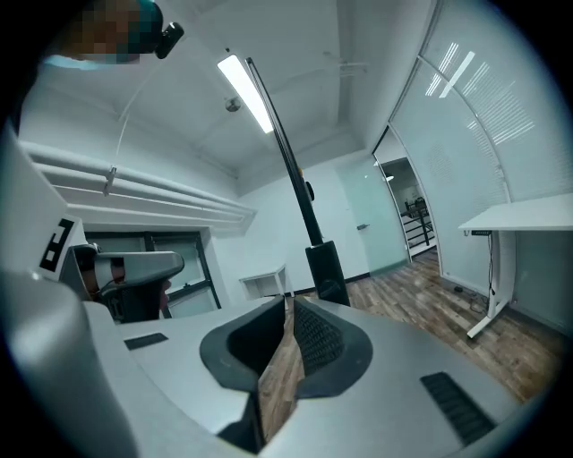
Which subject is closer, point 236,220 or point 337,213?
point 337,213

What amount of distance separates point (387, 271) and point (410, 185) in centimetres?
184.7

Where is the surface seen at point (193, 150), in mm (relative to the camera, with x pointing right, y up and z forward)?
(-1779, 1497, 2050)

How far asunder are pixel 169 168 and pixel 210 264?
1.672 meters

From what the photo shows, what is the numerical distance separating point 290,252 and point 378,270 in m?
1.816

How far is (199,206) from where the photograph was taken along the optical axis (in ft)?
5.876

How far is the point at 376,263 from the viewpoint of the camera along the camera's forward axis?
7.601 ft

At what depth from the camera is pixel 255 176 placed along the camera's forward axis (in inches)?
122.63

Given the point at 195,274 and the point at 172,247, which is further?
the point at 195,274

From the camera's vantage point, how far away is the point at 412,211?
7.146 ft

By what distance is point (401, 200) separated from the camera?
225.3 cm

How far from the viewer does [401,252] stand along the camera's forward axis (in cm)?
217.2

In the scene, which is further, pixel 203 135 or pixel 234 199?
pixel 234 199

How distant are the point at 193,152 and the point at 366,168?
3378mm

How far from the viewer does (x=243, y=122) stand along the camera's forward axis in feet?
6.623

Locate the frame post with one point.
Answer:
(300, 180)

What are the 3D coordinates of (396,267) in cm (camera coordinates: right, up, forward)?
(213.2, -75.6, 219.9)

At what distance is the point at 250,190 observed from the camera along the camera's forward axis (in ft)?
10.206
